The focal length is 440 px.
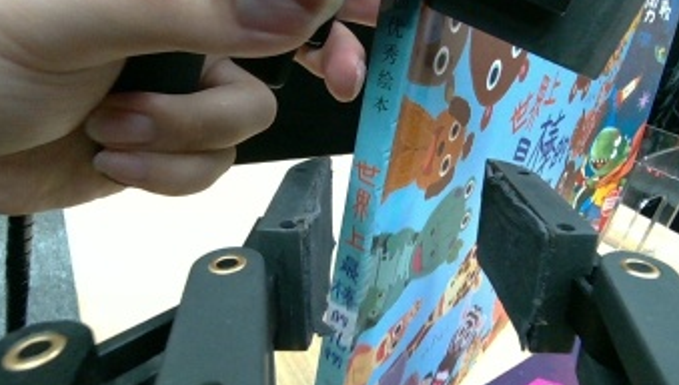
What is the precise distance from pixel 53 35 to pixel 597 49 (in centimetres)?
11.0

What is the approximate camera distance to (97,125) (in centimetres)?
12.7

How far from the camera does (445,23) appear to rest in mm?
113

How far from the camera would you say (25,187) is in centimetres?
13.0

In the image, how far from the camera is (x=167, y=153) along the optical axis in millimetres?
138

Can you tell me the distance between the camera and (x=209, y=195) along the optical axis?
422 millimetres

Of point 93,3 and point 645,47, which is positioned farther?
point 645,47

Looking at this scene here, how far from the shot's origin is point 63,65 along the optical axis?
9.8cm

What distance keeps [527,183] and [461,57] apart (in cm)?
5.1

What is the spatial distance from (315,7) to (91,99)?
66 millimetres

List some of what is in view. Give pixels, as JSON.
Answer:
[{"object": "blue picture book", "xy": [419, 221]}]

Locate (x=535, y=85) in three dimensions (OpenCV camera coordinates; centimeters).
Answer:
(8.9, -4.9, 18.9)

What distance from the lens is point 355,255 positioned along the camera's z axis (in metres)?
0.102

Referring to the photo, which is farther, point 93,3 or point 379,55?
point 379,55

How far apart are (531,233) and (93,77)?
108 mm

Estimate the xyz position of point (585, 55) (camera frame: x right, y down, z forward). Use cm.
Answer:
(4.9, -2.8, 8.3)

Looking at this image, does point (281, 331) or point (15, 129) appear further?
point (15, 129)

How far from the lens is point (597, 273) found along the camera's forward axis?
69 millimetres
